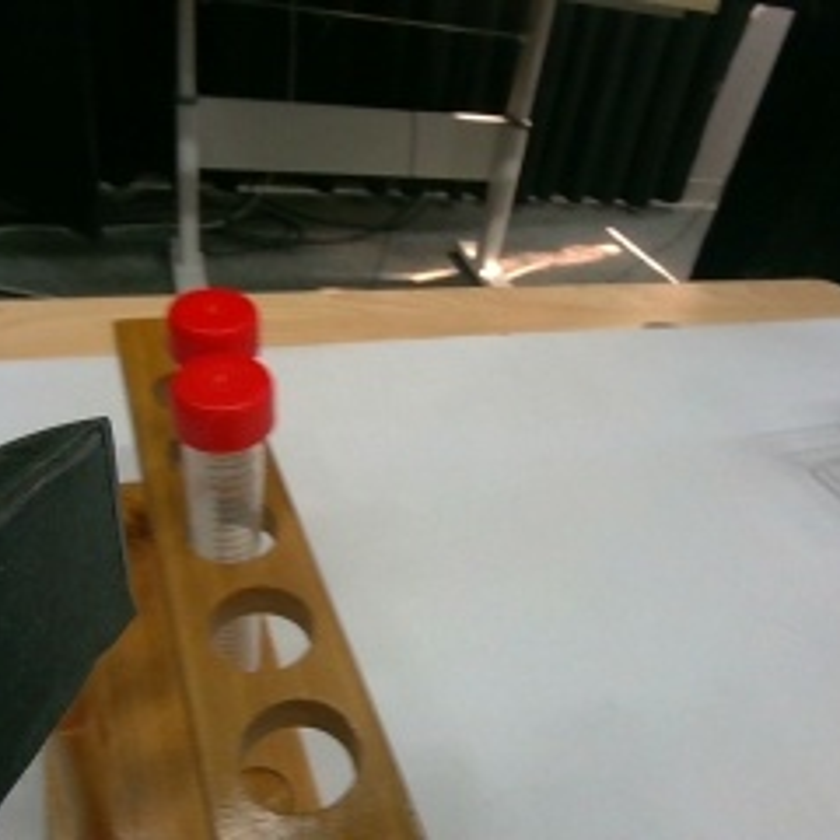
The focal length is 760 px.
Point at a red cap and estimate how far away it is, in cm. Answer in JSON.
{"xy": [218, 383], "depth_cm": 15.3}
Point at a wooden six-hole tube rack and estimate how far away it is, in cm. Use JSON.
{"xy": [173, 782], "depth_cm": 18.4}
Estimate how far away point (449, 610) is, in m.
0.29
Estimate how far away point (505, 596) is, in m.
0.30
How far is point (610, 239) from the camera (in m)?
2.35
